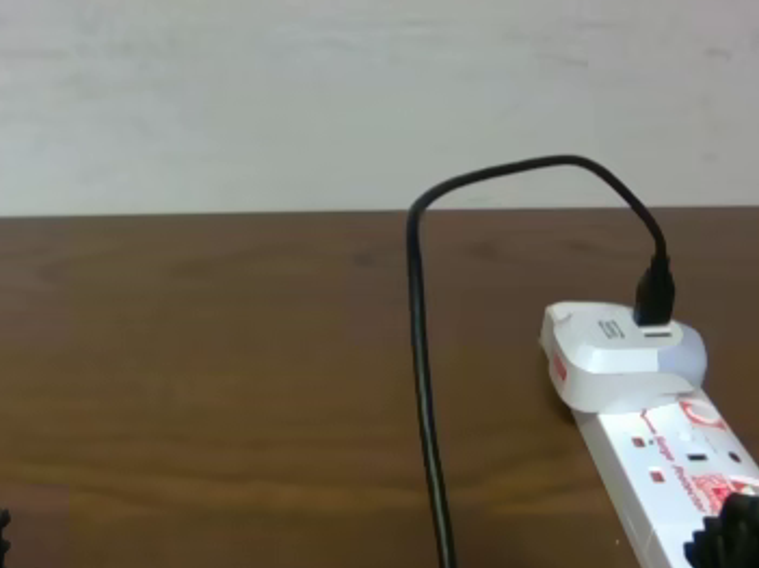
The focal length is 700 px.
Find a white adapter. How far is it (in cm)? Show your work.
Location: (628, 370)
Edges: (604, 481), (725, 424)
Apparent size = sqrt((725 - 604)**2 + (481 - 424)**2) = 134 px
Real size ~ 6.4 cm
Depth = focal length * real size / apparent size = 700 * 6.4 / 134 = 33.4 cm
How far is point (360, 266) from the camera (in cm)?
52.2
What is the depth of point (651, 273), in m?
0.340
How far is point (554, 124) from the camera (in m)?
0.585
